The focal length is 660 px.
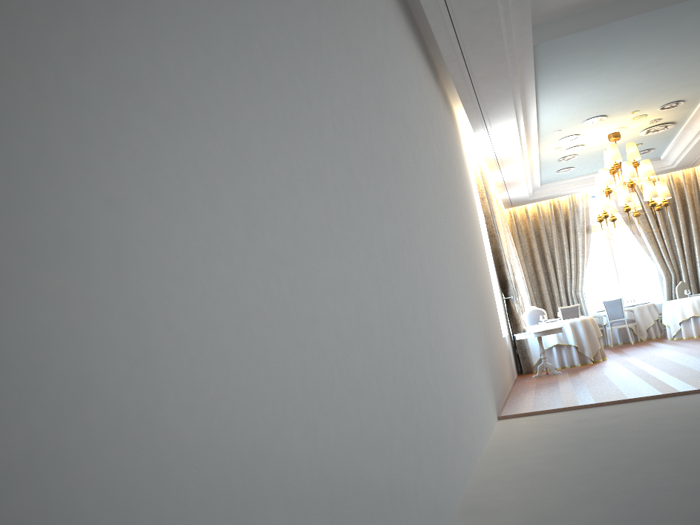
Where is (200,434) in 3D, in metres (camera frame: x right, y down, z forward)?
(-0.32, 0.37, 1.39)

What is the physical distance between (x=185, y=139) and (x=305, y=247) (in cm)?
77

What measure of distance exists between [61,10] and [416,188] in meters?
3.91

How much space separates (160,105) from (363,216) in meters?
1.76

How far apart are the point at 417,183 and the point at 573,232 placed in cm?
1384

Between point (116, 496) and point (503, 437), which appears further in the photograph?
point (503, 437)

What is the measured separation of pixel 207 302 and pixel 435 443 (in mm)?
2526

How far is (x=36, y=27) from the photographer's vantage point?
3.80ft

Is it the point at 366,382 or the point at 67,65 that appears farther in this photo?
the point at 366,382

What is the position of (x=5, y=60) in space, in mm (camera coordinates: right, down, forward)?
(-560, -328, 1066)

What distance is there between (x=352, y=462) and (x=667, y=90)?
10.9 m

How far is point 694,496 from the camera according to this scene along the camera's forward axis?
3428mm

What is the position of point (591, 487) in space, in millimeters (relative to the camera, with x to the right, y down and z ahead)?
(1436, 1339, 3928)

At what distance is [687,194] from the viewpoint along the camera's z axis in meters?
17.1

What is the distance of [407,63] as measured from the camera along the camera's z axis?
6.08 metres

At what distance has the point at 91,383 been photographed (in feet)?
3.62

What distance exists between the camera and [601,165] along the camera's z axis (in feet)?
53.1

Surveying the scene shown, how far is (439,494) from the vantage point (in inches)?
141

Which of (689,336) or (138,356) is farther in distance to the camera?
(689,336)

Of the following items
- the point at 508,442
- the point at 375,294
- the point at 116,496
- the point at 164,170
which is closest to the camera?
the point at 116,496

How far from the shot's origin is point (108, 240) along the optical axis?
1.23 m

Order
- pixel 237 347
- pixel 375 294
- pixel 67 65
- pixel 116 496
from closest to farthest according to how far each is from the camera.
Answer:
pixel 116 496 → pixel 67 65 → pixel 237 347 → pixel 375 294

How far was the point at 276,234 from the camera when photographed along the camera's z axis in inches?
80.8
